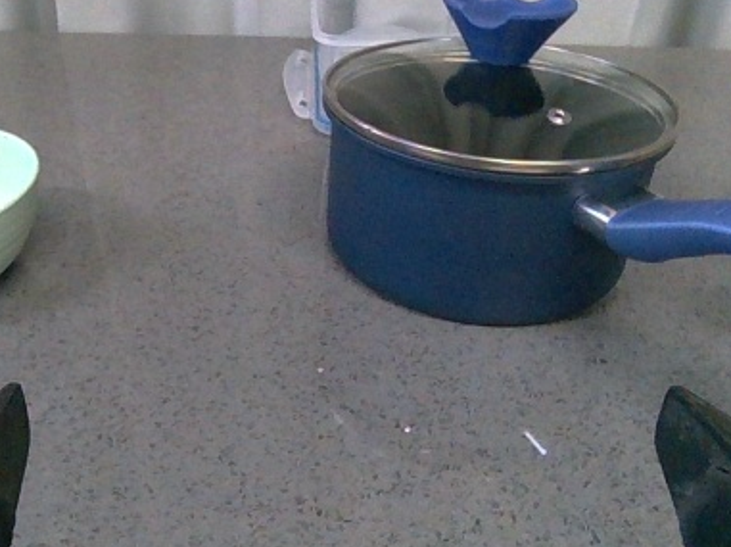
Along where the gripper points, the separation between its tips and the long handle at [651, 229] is 18cm.
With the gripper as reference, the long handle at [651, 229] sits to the right.
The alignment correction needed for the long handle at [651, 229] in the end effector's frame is 14cm right and 8cm down.
